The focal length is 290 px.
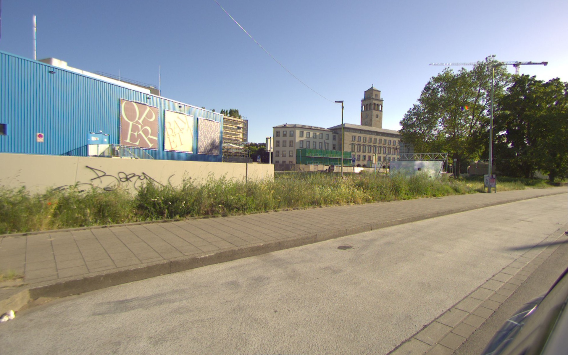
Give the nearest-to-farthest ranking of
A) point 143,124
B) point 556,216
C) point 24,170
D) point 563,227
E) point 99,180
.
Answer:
point 24,170
point 99,180
point 563,227
point 556,216
point 143,124

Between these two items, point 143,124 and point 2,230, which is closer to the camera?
point 2,230

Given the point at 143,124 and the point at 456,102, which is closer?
the point at 143,124

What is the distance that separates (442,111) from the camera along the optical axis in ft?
183

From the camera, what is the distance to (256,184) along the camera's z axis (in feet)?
31.2

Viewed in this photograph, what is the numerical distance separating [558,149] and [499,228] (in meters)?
43.0

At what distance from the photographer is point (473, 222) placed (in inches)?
349

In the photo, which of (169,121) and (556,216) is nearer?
(556,216)

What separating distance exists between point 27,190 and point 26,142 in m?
19.7

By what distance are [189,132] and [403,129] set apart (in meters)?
48.3

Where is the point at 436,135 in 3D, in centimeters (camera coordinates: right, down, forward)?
(3652, -876, 6878)

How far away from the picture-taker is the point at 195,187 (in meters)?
9.17

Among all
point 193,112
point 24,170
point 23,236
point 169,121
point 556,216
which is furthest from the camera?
point 193,112

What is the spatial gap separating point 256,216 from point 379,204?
531 cm

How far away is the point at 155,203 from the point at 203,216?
1.16 meters

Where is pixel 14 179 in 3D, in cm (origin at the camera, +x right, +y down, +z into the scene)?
(-580, 11, 642)

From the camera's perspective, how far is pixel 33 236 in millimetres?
4928

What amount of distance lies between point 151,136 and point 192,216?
27050mm

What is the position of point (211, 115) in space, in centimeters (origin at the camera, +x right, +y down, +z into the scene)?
(-920, -764, 3957)

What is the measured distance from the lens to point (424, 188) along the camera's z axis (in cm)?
1554

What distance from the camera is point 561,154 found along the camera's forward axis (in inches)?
1672

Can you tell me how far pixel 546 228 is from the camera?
8.34m

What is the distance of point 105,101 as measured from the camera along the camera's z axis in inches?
1042
